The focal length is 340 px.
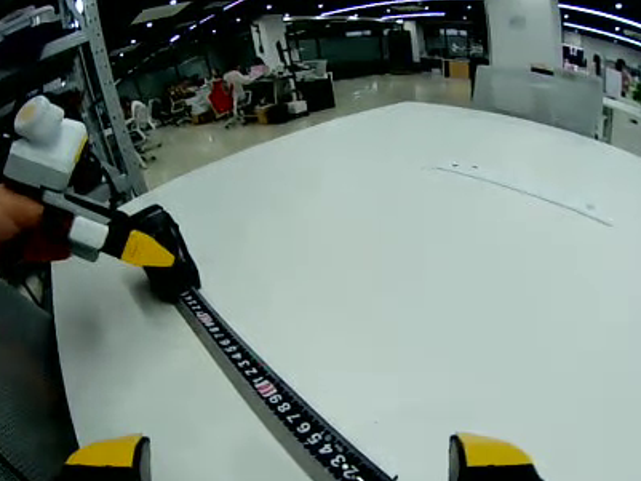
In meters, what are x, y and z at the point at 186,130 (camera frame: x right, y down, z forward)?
(-2.259, -1.953, 5.288)

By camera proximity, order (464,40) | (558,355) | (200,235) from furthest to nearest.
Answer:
(464,40) → (200,235) → (558,355)

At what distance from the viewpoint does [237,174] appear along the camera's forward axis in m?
0.622

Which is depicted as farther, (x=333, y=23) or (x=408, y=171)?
(x=333, y=23)

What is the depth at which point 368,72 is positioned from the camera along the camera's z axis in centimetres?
606.0

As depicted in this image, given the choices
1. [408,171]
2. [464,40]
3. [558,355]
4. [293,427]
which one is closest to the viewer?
[293,427]

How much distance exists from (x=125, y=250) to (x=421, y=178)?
0.415 metres

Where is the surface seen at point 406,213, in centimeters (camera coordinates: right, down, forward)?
(10.6, -3.5, 40.7)

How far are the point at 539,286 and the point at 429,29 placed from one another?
7.167m

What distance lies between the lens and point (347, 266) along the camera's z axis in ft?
1.076

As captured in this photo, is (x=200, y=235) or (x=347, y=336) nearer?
(x=347, y=336)

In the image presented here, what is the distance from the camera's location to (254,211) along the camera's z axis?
1.517ft

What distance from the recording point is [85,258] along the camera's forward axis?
0.248 metres

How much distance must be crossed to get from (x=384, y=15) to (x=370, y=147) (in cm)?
685.7

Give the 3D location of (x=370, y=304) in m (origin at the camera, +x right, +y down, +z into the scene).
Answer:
(0.042, 0.053, 0.277)

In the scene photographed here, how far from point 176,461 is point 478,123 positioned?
93.5 cm

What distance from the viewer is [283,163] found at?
632 mm

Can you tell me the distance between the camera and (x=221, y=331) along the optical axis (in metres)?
0.257

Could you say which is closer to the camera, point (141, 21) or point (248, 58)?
point (141, 21)

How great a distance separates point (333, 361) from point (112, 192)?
1.062m

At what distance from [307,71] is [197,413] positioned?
569.7 centimetres

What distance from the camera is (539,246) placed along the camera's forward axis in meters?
0.316

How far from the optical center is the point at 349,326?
258mm
